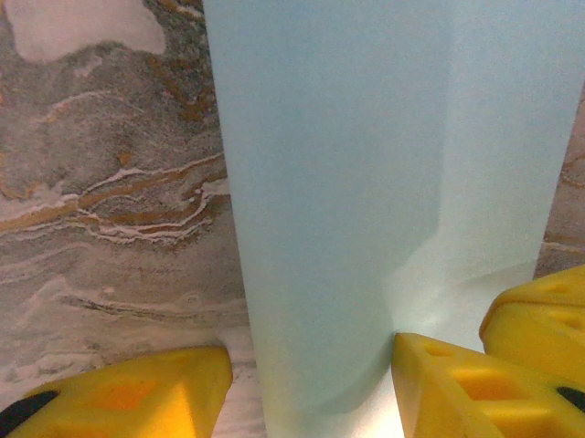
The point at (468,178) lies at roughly 3.3 inches from the camera.
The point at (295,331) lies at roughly 3.4 inches from the camera.
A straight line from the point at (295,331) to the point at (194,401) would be 1.1 inches long.
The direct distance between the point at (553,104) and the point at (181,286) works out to 3.8 inches.
